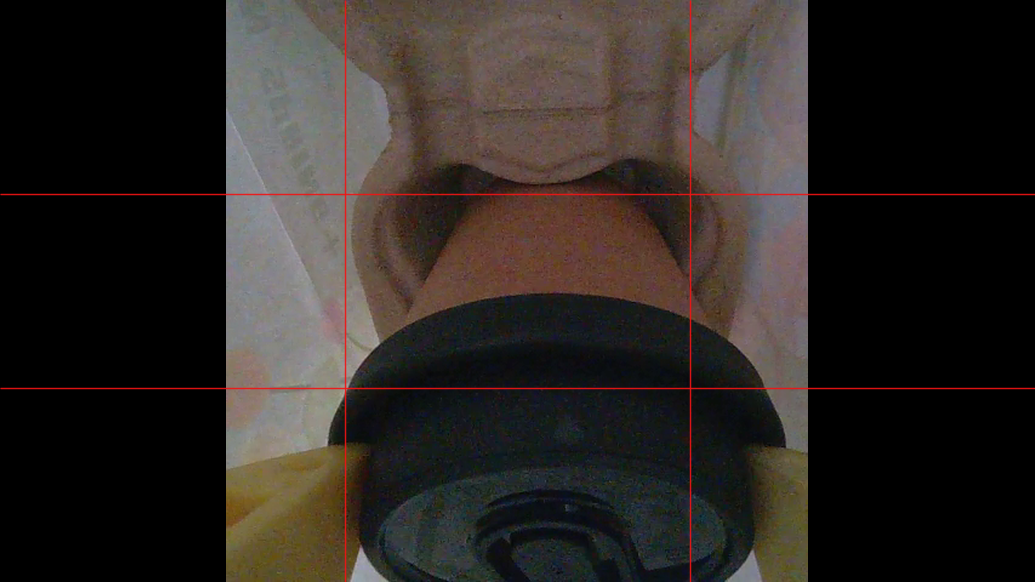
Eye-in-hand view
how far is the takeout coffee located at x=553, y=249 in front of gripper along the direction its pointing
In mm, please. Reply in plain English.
Estimated 18mm.

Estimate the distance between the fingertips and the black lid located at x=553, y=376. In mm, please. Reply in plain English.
That's about 30mm.

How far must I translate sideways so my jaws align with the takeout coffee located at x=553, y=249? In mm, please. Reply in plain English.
1mm left, approximately.

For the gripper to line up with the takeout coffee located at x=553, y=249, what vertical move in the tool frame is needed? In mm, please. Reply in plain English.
About 38mm up.

